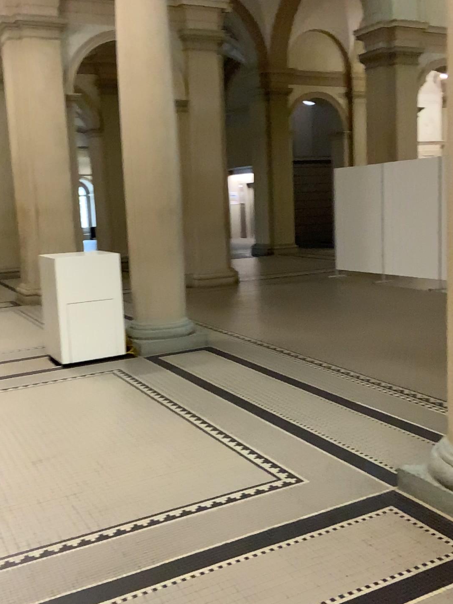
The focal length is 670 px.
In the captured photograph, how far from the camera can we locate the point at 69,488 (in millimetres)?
3496

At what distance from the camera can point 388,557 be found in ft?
8.78

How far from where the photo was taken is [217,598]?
2.47 m

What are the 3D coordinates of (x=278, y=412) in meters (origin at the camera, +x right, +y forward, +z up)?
(0.34, 4.49, -0.73)

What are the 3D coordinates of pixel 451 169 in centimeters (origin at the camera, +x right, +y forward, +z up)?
(94, 280, 56)

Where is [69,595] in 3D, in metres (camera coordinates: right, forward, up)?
(-0.58, 2.55, -1.09)

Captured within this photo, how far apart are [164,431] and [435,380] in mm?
1910

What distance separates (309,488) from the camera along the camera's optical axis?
3344 millimetres

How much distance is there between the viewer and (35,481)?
142 inches

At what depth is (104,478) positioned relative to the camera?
3595mm

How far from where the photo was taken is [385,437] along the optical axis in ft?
12.9

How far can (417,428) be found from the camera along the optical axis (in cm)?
403

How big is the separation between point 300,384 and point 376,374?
0.56 m

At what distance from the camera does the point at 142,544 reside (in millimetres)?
2893
